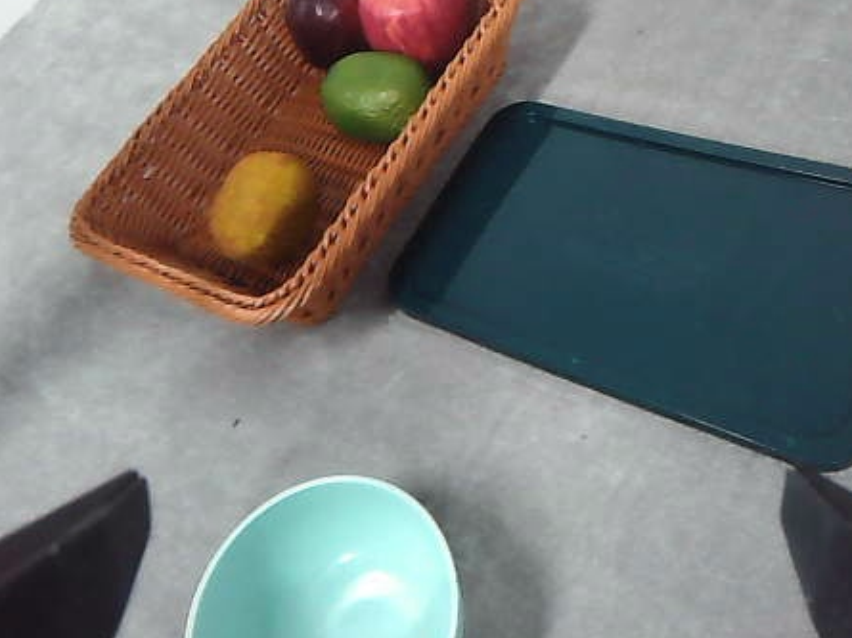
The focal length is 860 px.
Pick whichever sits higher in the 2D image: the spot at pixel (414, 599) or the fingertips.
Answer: the fingertips
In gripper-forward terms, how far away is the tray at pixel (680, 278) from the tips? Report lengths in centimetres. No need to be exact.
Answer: 31 cm
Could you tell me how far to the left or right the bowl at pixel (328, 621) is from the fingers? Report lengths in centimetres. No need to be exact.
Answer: 6 cm left
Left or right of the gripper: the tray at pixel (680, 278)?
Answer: right
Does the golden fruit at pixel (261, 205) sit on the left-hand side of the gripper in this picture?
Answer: yes
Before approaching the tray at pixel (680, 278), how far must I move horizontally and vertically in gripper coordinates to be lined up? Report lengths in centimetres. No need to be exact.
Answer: 11 cm right, 8 cm down
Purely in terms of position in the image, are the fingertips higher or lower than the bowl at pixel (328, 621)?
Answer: higher
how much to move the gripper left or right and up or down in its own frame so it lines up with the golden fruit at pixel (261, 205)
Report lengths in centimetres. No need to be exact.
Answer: 12 cm left, 6 cm down
